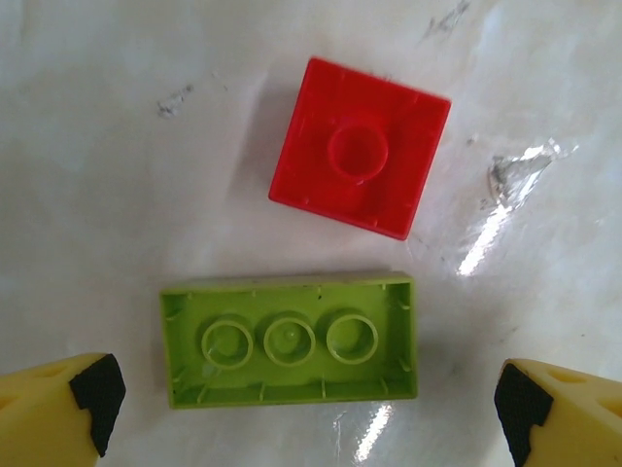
Q: so is the small red studded plastic brick at (363, 133) more than 13 cm from the fingertips in a straight line or what? (yes/no)
A: No.
Q: The small red studded plastic brick at (363, 133) won't move. To reach it, does the lime green lego at (307, 340) go up or down in the image?
A: Up.
